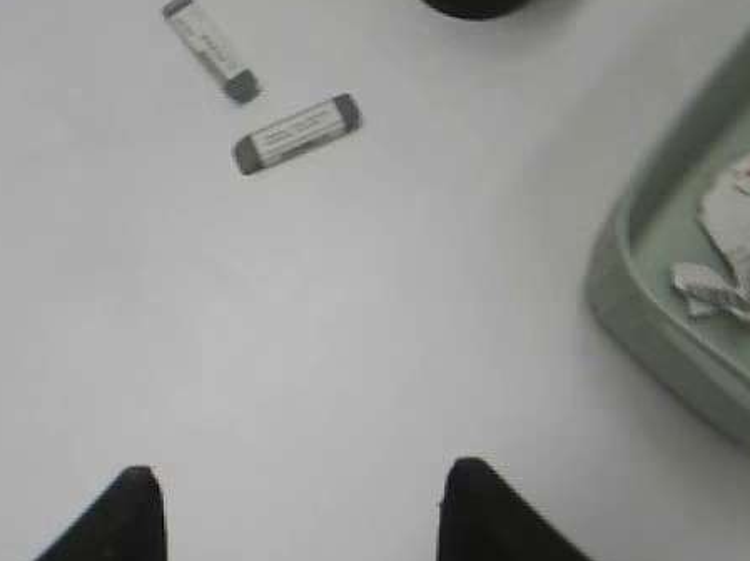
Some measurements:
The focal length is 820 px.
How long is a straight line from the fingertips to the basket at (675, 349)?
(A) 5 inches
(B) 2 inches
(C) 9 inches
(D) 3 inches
C
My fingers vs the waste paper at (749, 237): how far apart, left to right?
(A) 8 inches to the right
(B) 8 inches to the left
A
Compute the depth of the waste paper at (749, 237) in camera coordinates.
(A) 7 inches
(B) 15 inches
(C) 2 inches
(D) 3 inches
B
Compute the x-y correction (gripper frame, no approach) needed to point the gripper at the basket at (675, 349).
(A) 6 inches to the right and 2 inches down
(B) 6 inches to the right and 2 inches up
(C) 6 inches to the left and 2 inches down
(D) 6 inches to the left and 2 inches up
A
